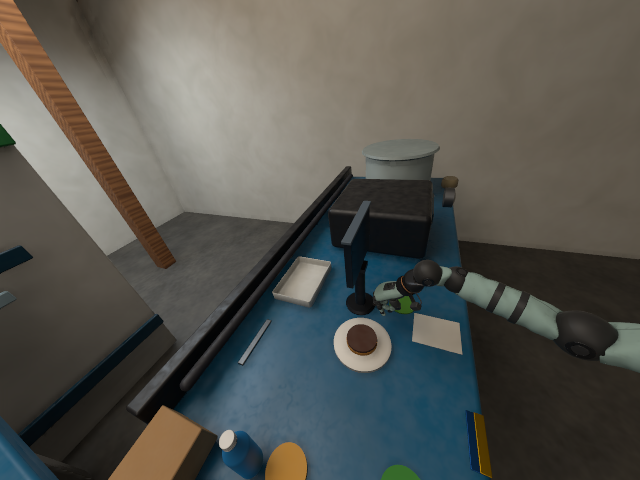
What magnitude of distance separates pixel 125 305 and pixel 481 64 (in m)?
3.20

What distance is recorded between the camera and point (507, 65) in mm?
1710

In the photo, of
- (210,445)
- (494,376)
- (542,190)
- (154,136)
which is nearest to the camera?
(210,445)

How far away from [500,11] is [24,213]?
10.296ft

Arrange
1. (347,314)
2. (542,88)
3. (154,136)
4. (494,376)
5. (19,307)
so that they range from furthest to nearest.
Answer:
(154,136)
(542,88)
(494,376)
(19,307)
(347,314)

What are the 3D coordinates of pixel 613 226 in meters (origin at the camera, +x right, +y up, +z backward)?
(2.629, 0.121, -2.012)

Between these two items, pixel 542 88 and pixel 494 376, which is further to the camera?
pixel 542 88

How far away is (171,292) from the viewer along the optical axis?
8.164ft

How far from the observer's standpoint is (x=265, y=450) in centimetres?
62.2

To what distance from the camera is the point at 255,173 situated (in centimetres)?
319.5

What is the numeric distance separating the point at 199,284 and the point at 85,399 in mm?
1235

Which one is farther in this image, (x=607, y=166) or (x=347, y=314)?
(x=607, y=166)

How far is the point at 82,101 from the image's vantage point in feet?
9.52

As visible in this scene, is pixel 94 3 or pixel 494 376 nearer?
pixel 494 376

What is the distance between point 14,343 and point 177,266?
5.855 feet

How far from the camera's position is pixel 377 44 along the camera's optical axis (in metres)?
1.92

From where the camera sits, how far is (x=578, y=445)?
1.15 m

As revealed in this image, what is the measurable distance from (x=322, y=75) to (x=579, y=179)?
2.47 meters

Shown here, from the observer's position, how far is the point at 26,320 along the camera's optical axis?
115.8 centimetres

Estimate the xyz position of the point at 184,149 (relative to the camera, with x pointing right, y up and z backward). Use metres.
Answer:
(-2.082, 1.391, -3.452)

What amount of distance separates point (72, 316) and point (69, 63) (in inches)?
133.85

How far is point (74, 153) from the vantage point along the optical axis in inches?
113.85

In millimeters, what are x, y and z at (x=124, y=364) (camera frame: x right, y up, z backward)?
(-1393, -887, -1601)
